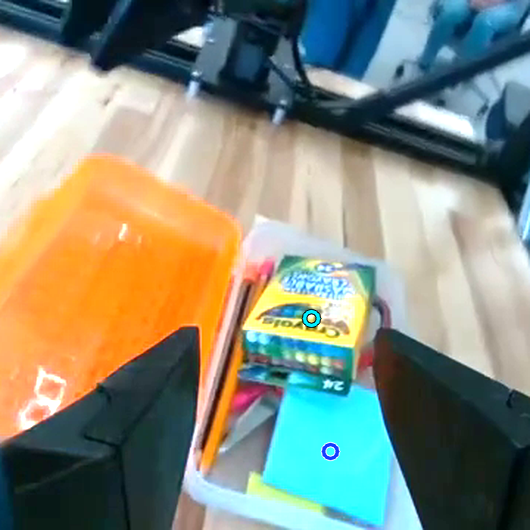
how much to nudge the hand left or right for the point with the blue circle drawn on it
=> 0.037 m to the right
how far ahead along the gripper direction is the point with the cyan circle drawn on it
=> 0.183 m
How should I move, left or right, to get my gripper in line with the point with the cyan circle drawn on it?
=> right
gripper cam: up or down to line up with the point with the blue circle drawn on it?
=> down
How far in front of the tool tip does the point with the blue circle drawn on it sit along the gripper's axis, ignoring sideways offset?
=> 0.136 m
